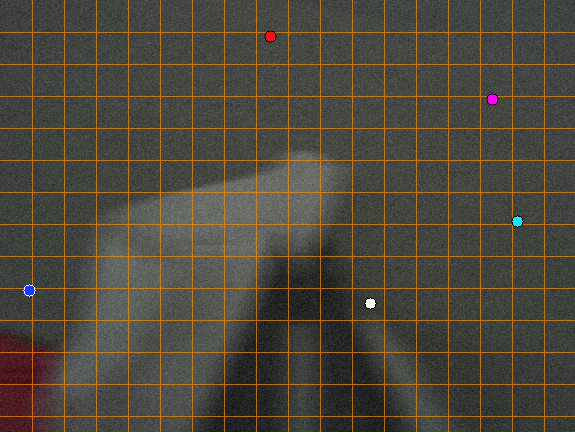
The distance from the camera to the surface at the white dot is 13.0 cm.
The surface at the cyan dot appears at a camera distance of 13.9 cm.
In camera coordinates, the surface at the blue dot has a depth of 13.3 cm.
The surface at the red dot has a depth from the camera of 17.4 cm.
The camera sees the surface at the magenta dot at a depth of 15.9 cm.
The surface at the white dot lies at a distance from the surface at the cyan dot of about 8.3 cm.
